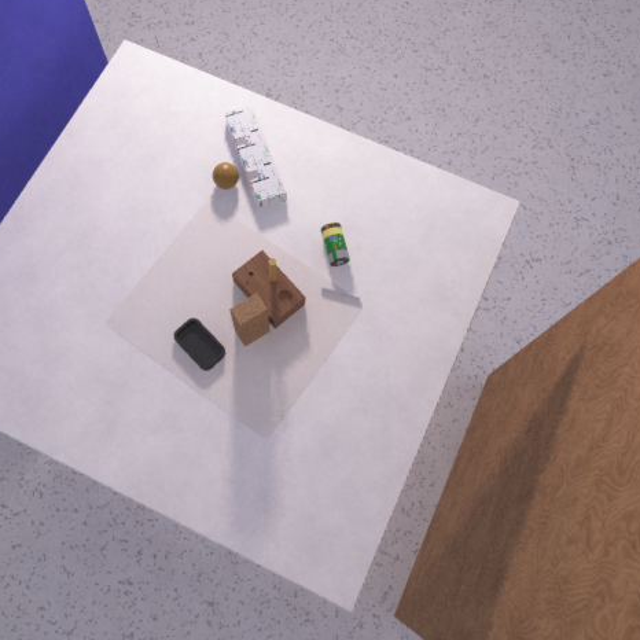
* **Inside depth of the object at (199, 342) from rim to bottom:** 8 mm
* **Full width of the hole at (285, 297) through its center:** 22 mm
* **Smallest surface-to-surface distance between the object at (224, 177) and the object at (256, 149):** 12 mm
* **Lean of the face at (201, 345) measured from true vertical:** 90 degrees
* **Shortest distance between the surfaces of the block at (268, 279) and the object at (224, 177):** 126 mm
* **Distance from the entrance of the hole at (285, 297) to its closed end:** 6 mm
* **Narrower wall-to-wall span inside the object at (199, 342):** 35 mm
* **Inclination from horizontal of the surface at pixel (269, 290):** 1 degree
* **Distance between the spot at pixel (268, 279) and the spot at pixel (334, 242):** 118 mm
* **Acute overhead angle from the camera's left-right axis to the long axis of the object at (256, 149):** 70 degrees
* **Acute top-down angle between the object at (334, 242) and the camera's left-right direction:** 77 degrees
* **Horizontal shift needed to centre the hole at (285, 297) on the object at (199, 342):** 143 mm
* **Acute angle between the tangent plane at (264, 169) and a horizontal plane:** 0 degrees
